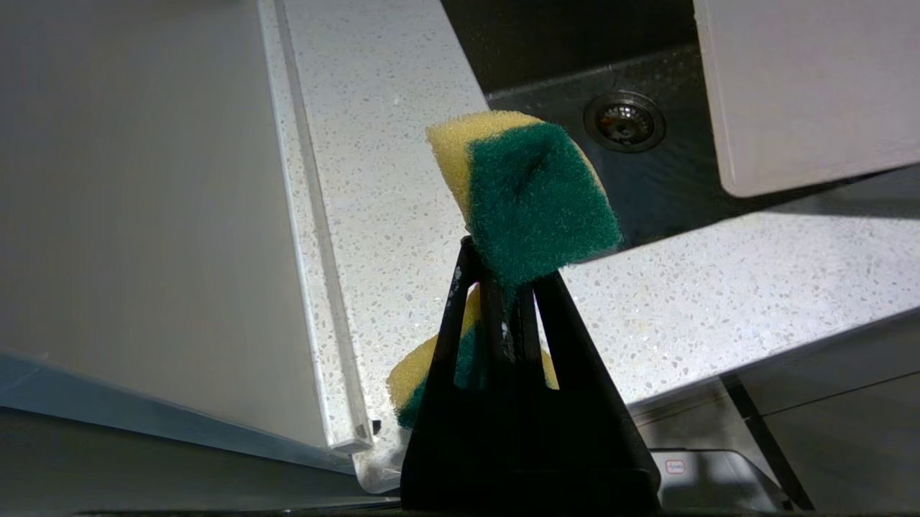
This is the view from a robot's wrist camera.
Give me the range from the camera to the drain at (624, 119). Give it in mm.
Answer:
695
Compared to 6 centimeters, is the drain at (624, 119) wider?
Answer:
Yes.
